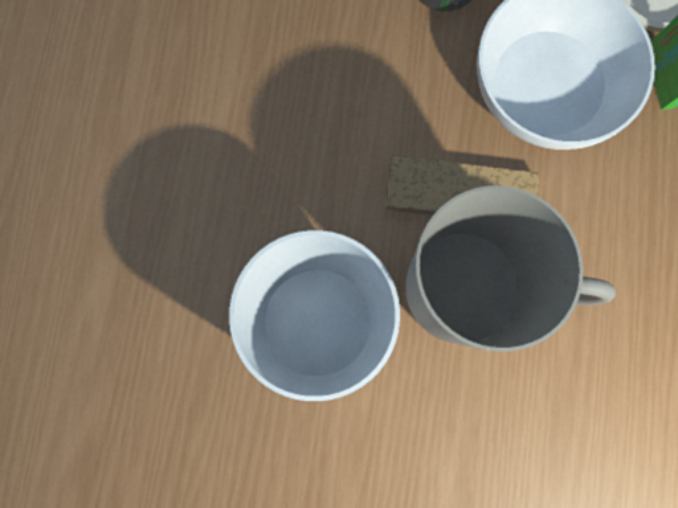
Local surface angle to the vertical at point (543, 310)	3°
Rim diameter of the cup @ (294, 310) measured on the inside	0.090 m
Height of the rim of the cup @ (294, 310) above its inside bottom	0.080 m
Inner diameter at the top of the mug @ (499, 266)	0.086 m
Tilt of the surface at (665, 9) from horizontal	0°
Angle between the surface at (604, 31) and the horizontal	57°
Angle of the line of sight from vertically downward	9°
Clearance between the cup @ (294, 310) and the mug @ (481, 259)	0.011 m
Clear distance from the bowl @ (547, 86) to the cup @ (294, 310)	0.136 m
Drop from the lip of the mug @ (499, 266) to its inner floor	0.099 m
